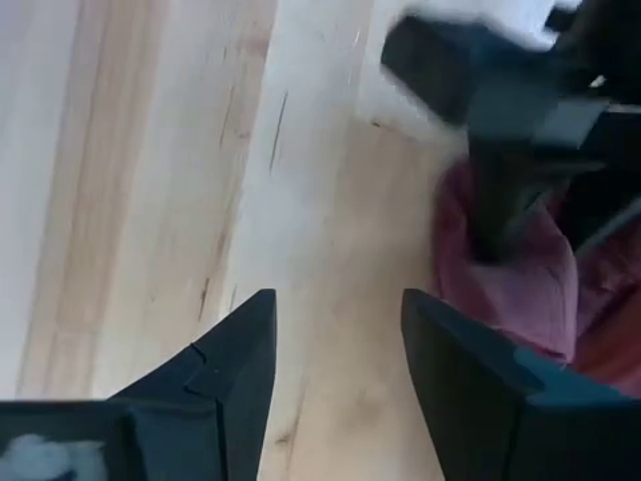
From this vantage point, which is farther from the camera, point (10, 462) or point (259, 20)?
point (259, 20)

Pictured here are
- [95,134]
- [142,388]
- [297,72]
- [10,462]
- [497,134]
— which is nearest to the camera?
[10,462]

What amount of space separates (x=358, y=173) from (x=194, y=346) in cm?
15.2

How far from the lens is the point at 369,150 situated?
21.2 centimetres

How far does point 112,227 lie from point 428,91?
0.13 m

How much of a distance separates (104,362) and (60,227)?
0.182 feet

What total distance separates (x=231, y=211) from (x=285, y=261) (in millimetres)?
33

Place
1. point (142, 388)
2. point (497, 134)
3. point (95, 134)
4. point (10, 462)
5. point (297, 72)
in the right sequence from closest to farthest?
point (10, 462) → point (142, 388) → point (497, 134) → point (95, 134) → point (297, 72)

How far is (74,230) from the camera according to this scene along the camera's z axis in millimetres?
163

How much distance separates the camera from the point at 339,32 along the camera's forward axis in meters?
0.20

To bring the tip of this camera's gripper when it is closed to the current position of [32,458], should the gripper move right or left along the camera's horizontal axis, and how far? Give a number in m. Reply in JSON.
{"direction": "left", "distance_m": 0.030}

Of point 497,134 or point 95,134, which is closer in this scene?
point 497,134

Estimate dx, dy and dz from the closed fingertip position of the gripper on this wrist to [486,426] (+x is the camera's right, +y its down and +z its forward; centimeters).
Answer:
(1.9, 1.0, -4.1)

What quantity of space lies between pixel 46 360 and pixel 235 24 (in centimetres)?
15.6

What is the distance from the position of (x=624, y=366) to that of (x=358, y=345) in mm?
141

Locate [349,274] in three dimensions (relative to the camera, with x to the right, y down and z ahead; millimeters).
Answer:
(14, 17, 210)

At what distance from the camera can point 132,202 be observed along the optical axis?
0.17m

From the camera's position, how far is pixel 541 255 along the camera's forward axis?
0.20 m

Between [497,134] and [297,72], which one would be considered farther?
[297,72]

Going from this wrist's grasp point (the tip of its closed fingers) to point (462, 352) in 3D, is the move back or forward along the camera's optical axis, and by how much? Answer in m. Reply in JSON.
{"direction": "back", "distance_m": 0.035}

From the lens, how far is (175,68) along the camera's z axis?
17.6 cm

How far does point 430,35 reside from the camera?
12.7 cm

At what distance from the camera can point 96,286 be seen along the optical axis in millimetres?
167

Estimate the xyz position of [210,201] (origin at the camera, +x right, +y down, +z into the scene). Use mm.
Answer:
(-47, -17, 183)

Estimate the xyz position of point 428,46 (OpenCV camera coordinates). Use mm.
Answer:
(31, -57, 127)

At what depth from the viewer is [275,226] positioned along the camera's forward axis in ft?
0.64

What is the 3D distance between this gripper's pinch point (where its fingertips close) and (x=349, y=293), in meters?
0.10
